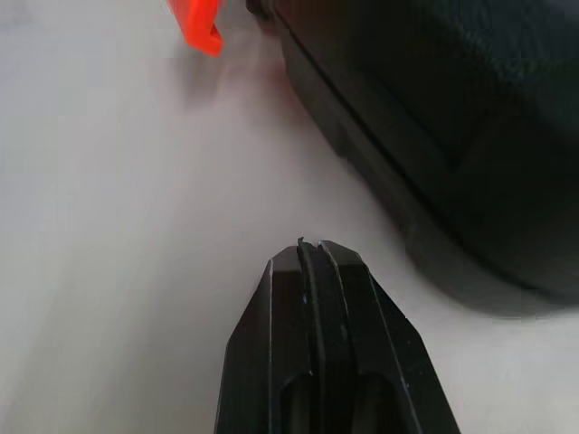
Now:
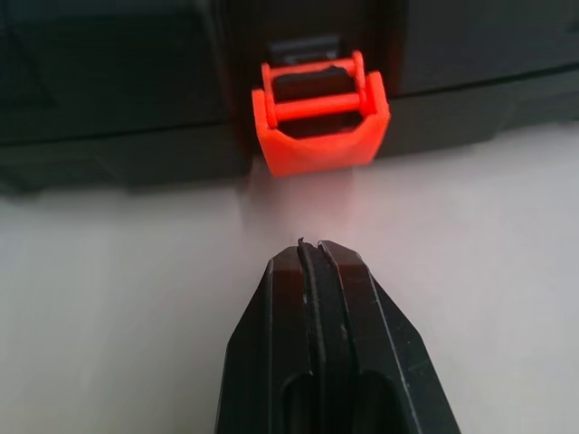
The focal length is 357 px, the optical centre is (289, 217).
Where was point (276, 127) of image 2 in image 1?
moved
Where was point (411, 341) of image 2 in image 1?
on the gripper
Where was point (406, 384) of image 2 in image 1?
on the gripper
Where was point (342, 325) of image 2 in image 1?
on the gripper
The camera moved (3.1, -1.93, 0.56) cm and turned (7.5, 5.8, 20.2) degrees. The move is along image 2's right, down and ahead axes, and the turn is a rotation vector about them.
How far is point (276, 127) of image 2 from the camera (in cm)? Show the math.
Same point in image 1: it moved, so can't triangulate
Estimated depth ≈ 7.9 cm
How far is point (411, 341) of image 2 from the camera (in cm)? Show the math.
Same point in image 1: it moves with the camera, so can't triangulate
Estimated depth ≈ 6.1 cm
